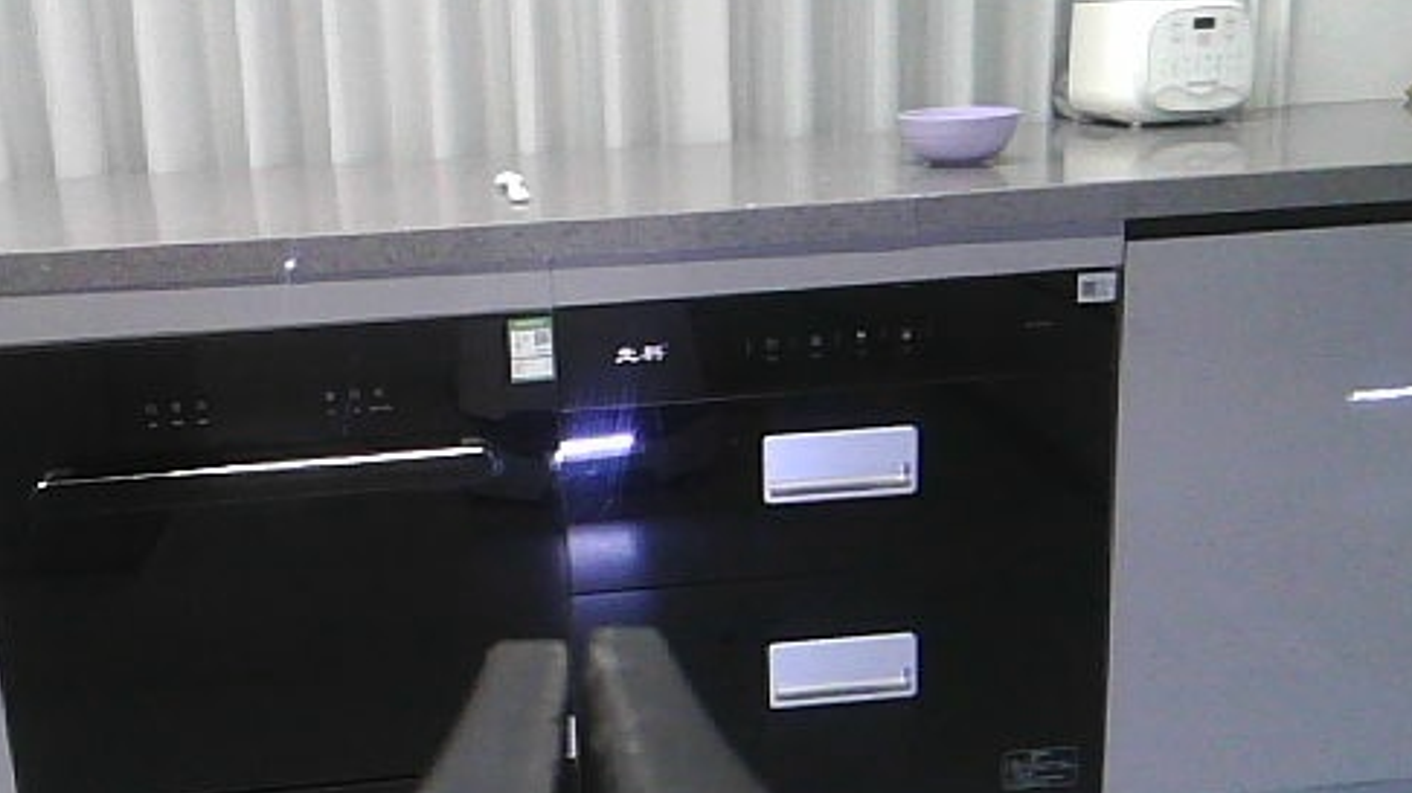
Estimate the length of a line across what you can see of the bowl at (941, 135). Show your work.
Actual size: about 11.7 cm
Edge pixels: (902, 135), (1012, 135)
Size in the image = 1012 - 902 = 110 px
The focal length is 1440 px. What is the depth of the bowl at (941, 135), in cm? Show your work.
Distance from the camera = focal length * actual size / size in the image = 1440 * 11.7 / 110 = 153.2 cm
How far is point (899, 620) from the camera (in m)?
1.573
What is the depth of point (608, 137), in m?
2.019
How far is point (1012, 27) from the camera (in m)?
2.055
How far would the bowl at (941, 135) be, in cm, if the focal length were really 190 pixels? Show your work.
Distance from the camera = focal length * actual size / size in the image = 190 * 11.7 / 110 = 20.2 cm
